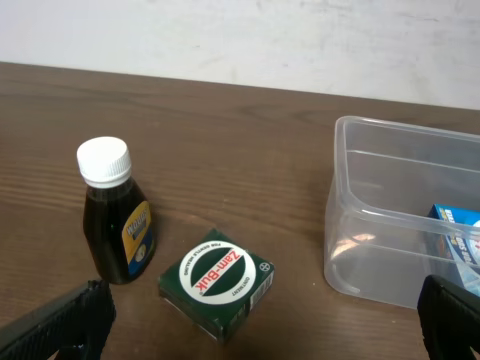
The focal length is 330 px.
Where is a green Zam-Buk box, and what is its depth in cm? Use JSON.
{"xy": [218, 282], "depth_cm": 23.2}
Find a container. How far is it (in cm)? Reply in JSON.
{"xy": [375, 190], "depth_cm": 32.6}
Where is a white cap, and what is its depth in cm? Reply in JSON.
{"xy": [104, 161], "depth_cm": 19.8}
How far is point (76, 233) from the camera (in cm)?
28.8
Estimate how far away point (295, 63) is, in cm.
55.4
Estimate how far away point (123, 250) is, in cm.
23.1
